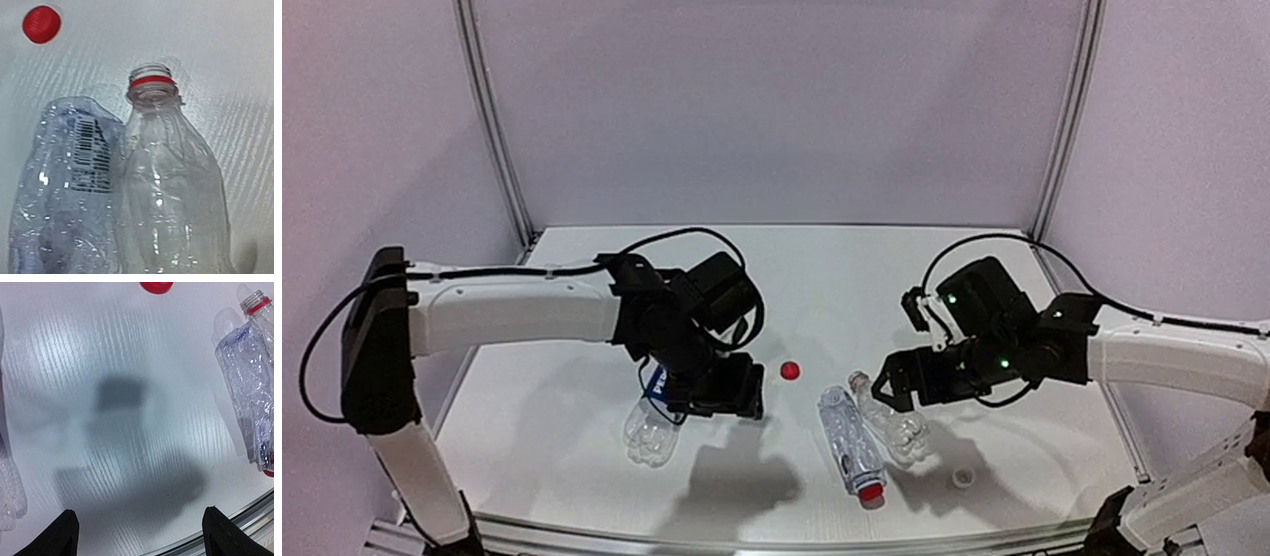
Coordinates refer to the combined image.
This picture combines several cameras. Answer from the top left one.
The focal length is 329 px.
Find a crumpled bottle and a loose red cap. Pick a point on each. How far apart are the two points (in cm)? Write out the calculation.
Crumpled bottle: at (68, 221), depth: about 19.6 cm
Loose red cap: at (41, 24), depth: about 26.2 cm
Offset in the image plane: about 15.1 cm
Depth offset = 26.2 - 19.6 = 6.6 cm
Total distance = sqrt(offset in the image plane^2 + depth offset^2) = sqrt(15.1^2 + 6.6^2) = 16.5 cm
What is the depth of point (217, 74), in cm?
20.7
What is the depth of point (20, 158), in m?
0.252
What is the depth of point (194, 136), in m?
0.207
